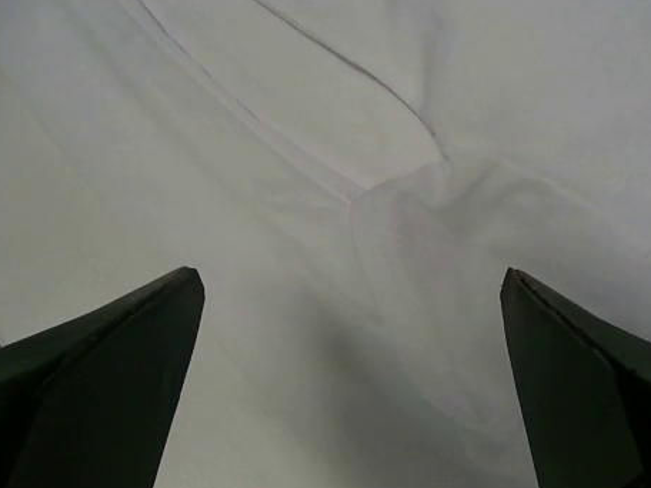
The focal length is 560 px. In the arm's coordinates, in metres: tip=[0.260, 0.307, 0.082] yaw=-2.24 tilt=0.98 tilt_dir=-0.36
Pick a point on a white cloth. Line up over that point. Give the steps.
White cloth: pixel (356, 92)
Spot straight below the gripper: (434, 269)
Offset right in the image: about -0.033 m
Offset up in the image: about 0.071 m
Image right, in the arm's axes = (cos(yaw), sin(yaw)) = (cos(-2.24), sin(-2.24)) = (-0.620, -0.784)
Image up, in the arm's axes = (-sin(yaw), cos(yaw)) = (0.784, -0.620)
Move = offset right * image right + offset up * image up = -0.033 * (-0.620, -0.784) + 0.071 * (0.784, -0.620) = (0.076, -0.018) m
Target = tip + move = (0.260, 0.307) + (0.076, -0.018) = (0.336, 0.289) m
Distance to move = sqrt(0.076^2 + (-0.018)^2) = 0.078 m
Lined up already (within 0.02 m)? 0.078 >= 0.02, so no
